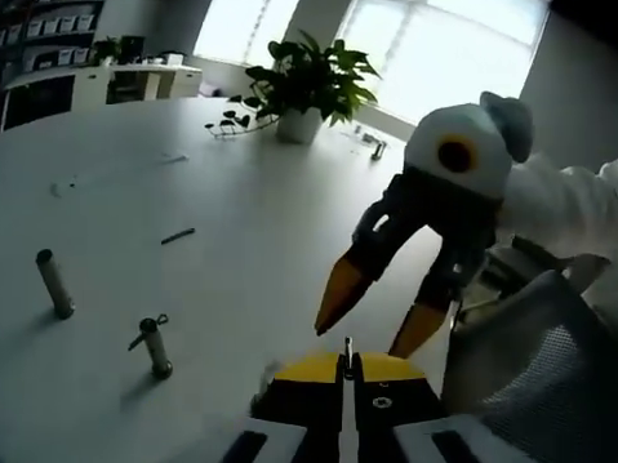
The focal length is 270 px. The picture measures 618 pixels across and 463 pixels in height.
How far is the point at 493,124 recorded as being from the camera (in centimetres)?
13.5

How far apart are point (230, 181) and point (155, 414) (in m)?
0.411

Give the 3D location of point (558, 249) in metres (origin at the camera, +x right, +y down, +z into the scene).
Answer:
(0.262, 0.019, 0.200)

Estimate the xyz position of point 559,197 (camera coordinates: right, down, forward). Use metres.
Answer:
(0.231, -0.033, 0.174)

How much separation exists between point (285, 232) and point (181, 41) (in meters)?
4.665

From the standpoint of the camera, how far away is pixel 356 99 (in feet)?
2.838

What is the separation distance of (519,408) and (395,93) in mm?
2529

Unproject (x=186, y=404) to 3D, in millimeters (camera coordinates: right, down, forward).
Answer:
(-99, 130, 164)

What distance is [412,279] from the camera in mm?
393

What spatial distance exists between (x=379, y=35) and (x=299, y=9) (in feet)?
3.197

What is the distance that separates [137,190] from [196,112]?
0.608 meters

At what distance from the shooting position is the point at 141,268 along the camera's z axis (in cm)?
25.8

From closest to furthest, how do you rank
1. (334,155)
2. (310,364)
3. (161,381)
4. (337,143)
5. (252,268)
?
(310,364)
(161,381)
(252,268)
(334,155)
(337,143)

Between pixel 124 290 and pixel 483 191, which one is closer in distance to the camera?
pixel 483 191

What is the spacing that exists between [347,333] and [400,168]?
2.873 feet

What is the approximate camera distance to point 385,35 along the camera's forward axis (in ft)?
6.564

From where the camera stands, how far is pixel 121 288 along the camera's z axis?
0.748ft

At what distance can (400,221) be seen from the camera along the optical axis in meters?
0.181

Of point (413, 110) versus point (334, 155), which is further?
point (413, 110)

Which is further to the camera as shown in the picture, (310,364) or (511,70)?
(511,70)

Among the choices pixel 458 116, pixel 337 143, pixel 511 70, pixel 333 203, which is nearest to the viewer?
pixel 458 116

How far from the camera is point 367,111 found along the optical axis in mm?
2309

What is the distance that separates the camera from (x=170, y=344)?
7.98 inches
